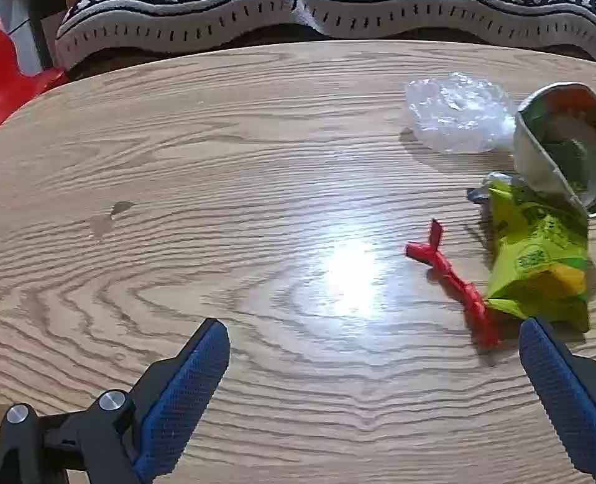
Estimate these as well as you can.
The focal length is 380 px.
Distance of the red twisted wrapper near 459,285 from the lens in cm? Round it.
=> 20 centimeters
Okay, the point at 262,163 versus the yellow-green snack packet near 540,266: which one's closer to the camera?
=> The yellow-green snack packet near 540,266
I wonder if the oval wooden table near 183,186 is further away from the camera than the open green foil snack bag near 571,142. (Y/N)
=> Y
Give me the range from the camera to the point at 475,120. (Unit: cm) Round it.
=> 26 centimeters
